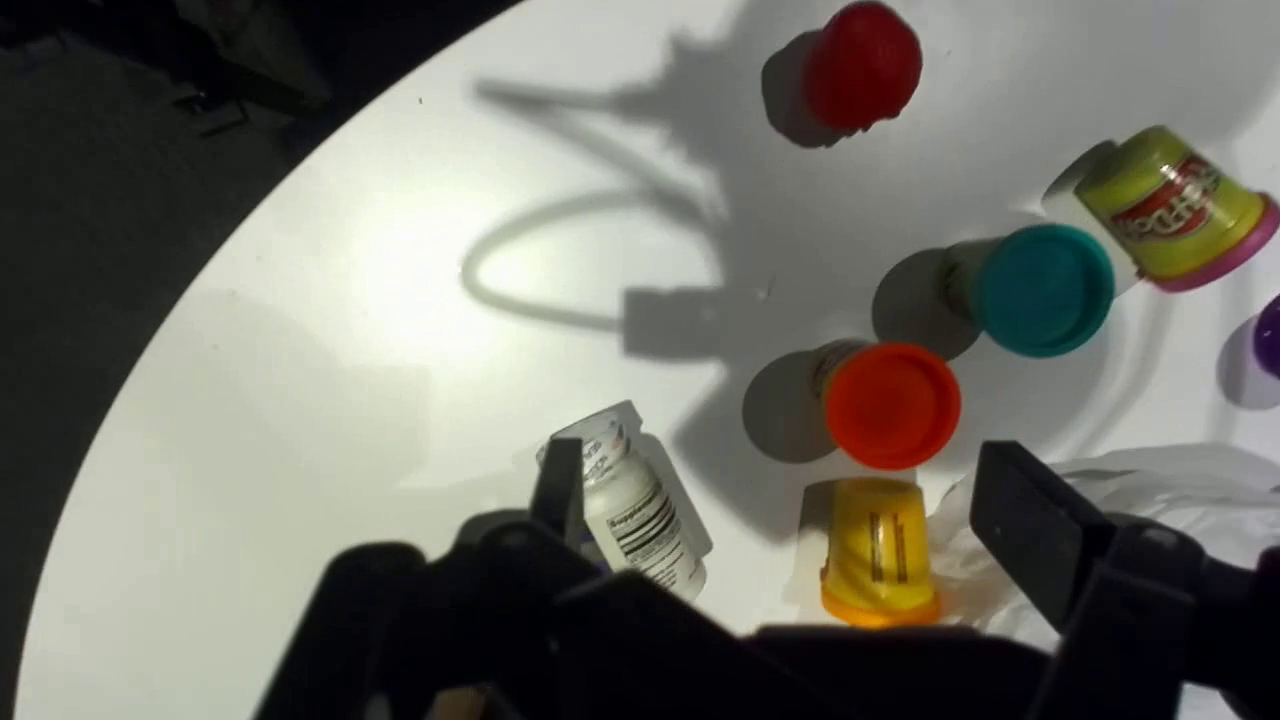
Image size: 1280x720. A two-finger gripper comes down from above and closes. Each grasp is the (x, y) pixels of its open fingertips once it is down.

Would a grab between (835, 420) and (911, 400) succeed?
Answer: No

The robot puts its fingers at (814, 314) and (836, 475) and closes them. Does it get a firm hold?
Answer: Yes

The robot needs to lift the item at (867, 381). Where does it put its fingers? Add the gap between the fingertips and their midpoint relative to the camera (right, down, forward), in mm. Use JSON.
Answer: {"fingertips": [[818, 459], [922, 320]], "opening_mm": 72, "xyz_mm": [95, 11, 309]}

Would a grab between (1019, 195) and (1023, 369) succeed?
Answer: Yes

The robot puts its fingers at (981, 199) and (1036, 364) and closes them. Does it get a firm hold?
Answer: Yes

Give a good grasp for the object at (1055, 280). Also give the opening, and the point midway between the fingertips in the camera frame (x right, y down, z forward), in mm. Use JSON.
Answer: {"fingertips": [[986, 370], [1035, 199]], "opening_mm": 71, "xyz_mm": [151, -32, 302]}

